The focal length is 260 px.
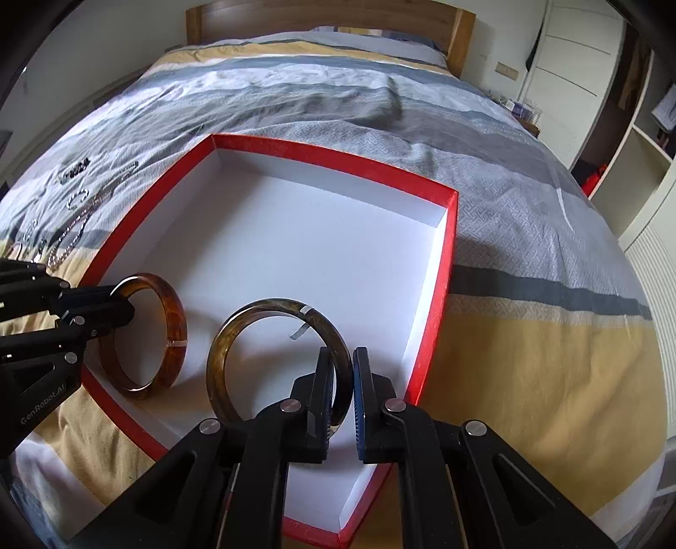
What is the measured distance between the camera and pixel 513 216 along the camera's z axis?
204mm

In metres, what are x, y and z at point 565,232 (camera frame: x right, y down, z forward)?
(0.242, -0.061, 0.205)

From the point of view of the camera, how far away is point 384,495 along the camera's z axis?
0.093 metres

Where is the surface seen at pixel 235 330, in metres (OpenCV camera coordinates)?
(-0.055, 0.021, 0.122)

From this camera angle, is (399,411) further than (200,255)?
No

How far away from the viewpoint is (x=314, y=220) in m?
0.180

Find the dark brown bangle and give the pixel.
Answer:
(223, 338)

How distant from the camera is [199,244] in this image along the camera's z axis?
6.44 inches

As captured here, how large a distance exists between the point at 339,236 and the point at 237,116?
0.274 metres

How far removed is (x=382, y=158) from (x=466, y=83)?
0.943m

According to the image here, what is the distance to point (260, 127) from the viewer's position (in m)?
0.261

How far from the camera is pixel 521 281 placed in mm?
161

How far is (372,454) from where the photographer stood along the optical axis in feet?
0.205

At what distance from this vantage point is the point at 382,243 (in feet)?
0.571

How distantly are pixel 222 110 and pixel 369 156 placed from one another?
280mm

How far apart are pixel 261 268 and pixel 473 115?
0.524 metres

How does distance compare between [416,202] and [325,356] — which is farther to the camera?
[416,202]

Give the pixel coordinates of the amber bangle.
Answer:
[177, 317]

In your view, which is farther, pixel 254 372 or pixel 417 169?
pixel 417 169

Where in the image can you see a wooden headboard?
[330,16]
